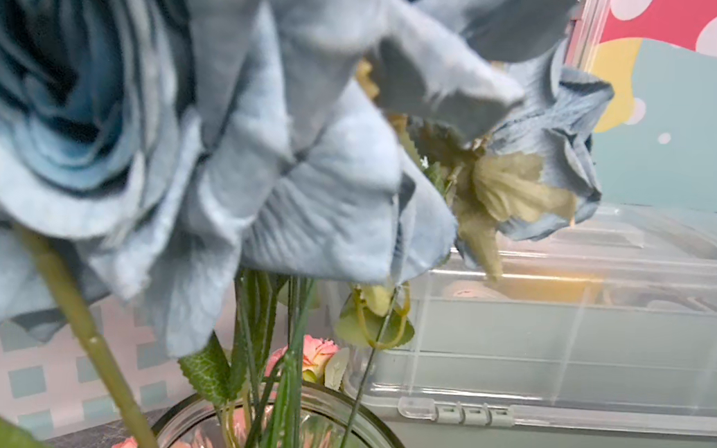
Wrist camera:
What's the camera depth reading for point x=506, y=171 in cm? Format: JSON
Answer: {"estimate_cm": 18.1}
Camera-to-point x=536, y=215 range in cm? Format: JSON
Answer: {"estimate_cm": 18.0}
How far would I have to move to get from point x=506, y=171 to point x=366, y=231 in a straight line in cm? Format: JSON
Answer: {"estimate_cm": 12.1}
Using depth, how far is point x=431, y=356 from point x=714, y=134 in cm? Format: JSON
Answer: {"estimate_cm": 43.9}
Quick one: depth of point x=431, y=356 in cm? Format: JSON
Answer: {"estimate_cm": 34.6}
Depth estimate for point x=714, y=134, please. I need it in cm. Format: JSON
Answer: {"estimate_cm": 59.0}
